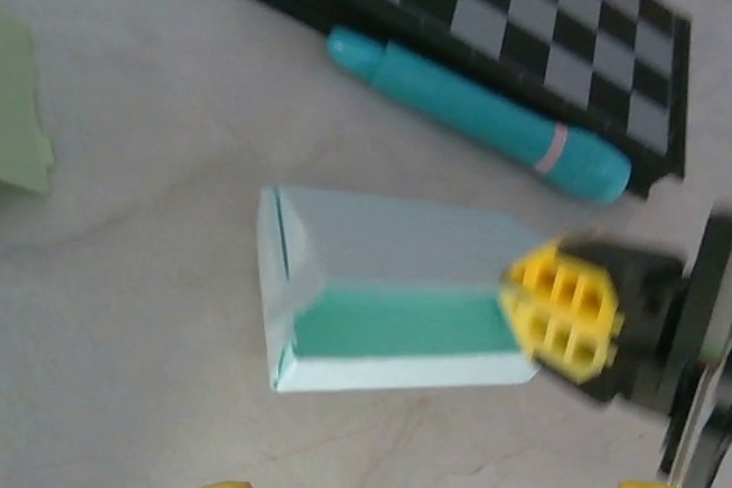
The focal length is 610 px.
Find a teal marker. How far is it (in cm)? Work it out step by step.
Position in the image: (566, 154)
Edge pixels: (335, 30), (626, 188)
Size in pixels = √((626 - 335)² + (188 - 30)²) = 331 px
Actual size ≈ 23.4 cm
Distance from the camera = focal length × actual size / size in pixels = 610 × 23.4 / 331 = 43.1 cm
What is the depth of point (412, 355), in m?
0.28
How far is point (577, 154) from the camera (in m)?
0.44
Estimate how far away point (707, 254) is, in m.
0.18
